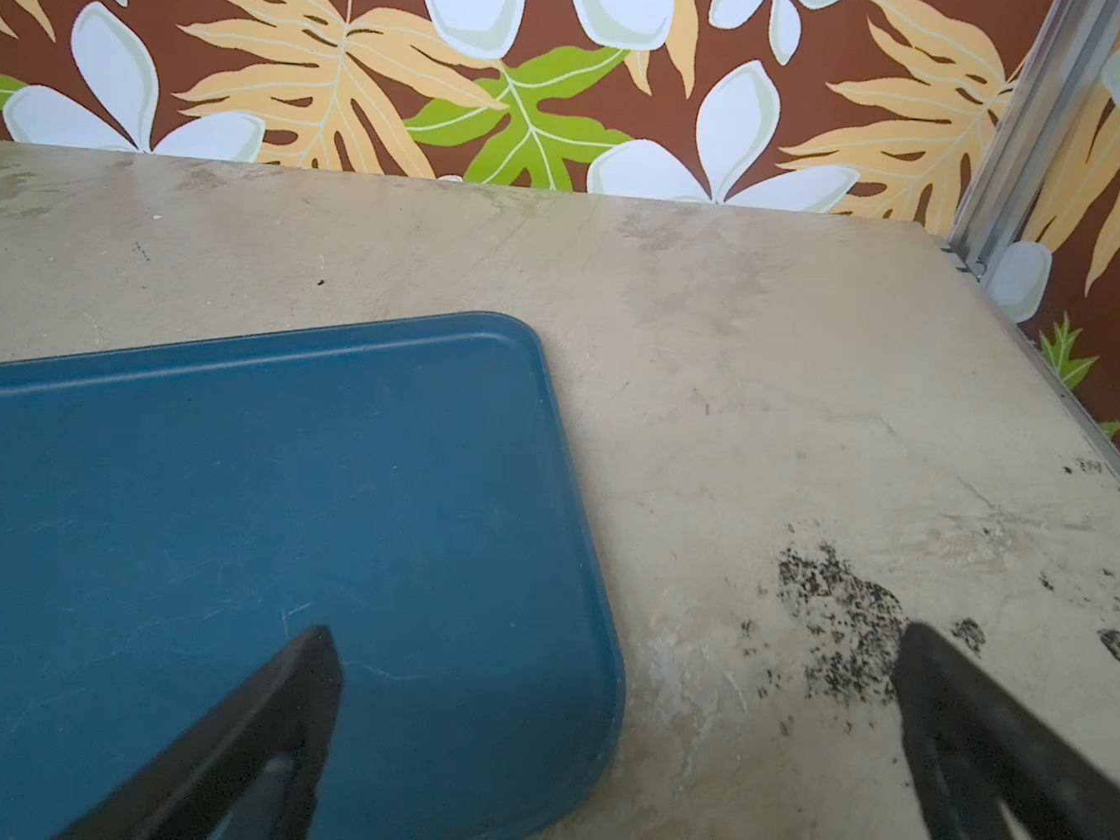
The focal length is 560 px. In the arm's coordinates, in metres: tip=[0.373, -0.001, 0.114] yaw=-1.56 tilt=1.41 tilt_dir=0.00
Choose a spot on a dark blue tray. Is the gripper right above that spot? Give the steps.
Dark blue tray: pixel (92, 526)
Where the gripper would land: below the image
Error right in the image: about -0.193 m
Error up in the image: about 0.086 m
Image right, in the arm's axes = (cos(yaw), sin(yaw)) = (cos(-1.56), sin(-1.56)) = (0.011, -1.000)
Image up, in the arm's axes = (-sin(yaw), cos(yaw)) = (1.000, 0.011)
Move = error right * image right + error up * image up = -0.193 * (0.011, -1.000) + 0.086 * (1.000, 0.011) = (0.084, 0.194) m
Target = tip + move = (0.373, -0.001) + (0.084, 0.194) = (0.457, 0.193) m
Distance to move = sqrt(0.084^2 + 0.194^2) = 0.211 m
Lined up (within 0.02 m)? 0.211 >= 0.02, so no
